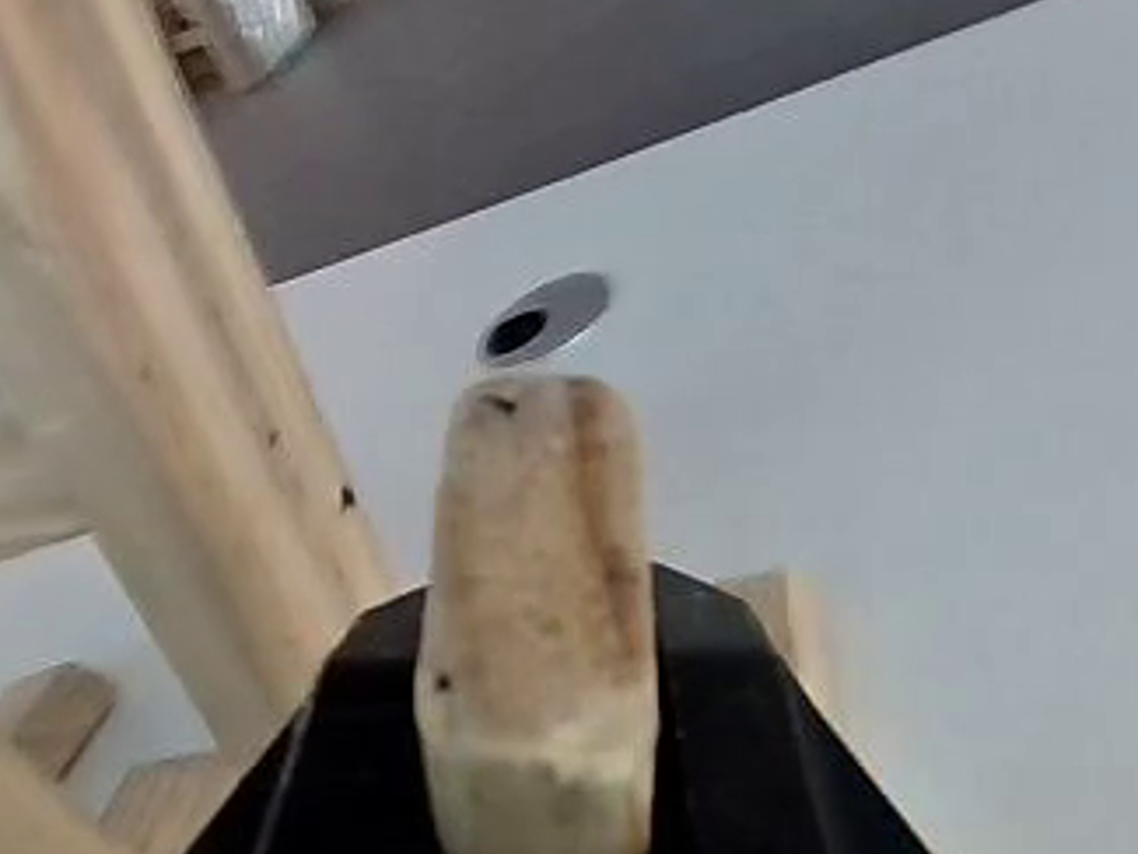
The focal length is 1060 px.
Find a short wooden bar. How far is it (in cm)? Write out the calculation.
Location: (544, 701)
Opposite edges: (442, 847), (649, 847)
Span in pixels = 649 - 442 = 207 px
True span: about 1.2 cm
Distance = focal length * true span / span in pixels = 1060 * 1.2 / 207 = 6.1 cm
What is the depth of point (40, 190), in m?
0.11
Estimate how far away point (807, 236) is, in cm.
34.6
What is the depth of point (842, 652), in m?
0.23
